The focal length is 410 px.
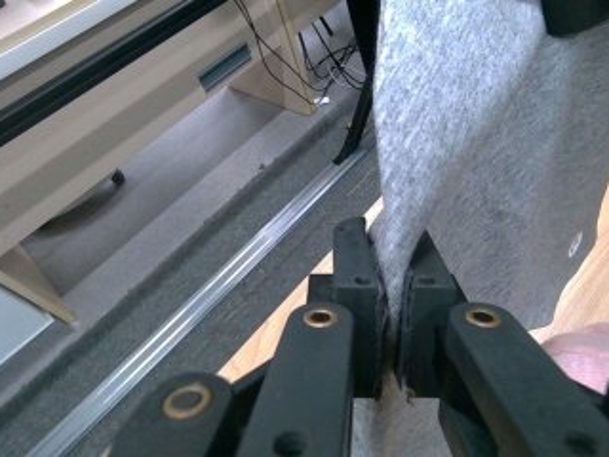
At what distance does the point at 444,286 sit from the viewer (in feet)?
0.255

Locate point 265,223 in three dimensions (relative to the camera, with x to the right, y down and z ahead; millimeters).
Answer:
(-126, -15, 1376)

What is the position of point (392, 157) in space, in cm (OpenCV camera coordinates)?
(1.8, -1.4, 8.1)

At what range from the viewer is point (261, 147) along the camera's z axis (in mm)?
1637

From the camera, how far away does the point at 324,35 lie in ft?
6.734

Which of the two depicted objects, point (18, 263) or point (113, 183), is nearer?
point (18, 263)

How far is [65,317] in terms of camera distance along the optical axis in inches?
51.60

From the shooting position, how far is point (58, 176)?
45.44 inches

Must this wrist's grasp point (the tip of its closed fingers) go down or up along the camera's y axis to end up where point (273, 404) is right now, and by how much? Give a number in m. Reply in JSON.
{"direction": "down", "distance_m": 0.017}

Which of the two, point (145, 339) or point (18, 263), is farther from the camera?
point (18, 263)

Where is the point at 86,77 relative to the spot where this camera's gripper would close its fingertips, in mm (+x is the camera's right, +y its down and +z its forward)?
(-420, -287, 674)

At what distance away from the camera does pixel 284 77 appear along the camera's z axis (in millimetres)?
1610

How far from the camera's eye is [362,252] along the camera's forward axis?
3.70 inches

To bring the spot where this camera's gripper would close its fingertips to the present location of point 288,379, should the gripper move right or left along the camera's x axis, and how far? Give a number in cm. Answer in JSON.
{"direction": "left", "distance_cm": 2.1}

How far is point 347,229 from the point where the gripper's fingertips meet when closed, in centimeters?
0.9

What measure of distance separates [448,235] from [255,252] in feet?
3.907

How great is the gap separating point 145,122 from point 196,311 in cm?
58.1

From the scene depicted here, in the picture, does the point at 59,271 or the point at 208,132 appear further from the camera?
the point at 208,132

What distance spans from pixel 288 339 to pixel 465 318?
31 mm

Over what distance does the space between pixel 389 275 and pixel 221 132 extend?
5.813 feet

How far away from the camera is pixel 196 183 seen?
63.08 inches

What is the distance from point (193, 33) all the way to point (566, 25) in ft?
4.218

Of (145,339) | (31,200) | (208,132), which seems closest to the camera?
(31,200)

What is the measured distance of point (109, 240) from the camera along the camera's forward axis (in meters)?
1.533

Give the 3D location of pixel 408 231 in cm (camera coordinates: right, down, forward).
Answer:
(2.2, 0.1, 8.5)

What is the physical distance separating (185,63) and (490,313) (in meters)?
1.352

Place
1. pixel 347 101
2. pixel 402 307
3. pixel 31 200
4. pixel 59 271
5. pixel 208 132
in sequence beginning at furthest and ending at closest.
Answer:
pixel 208 132
pixel 347 101
pixel 59 271
pixel 31 200
pixel 402 307
